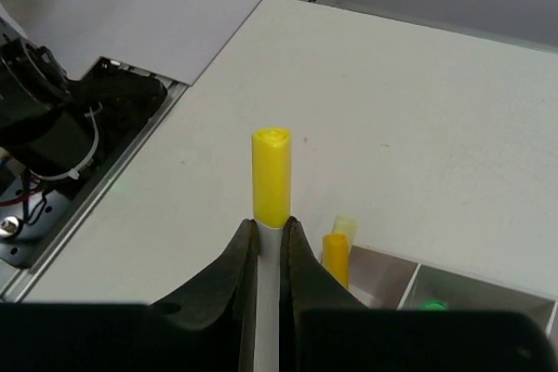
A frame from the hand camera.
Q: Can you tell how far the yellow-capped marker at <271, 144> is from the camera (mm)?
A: Roughly 126 mm.
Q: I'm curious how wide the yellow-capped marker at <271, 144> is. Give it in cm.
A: Looks like 1 cm.
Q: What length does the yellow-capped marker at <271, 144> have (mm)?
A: Probably 33 mm.
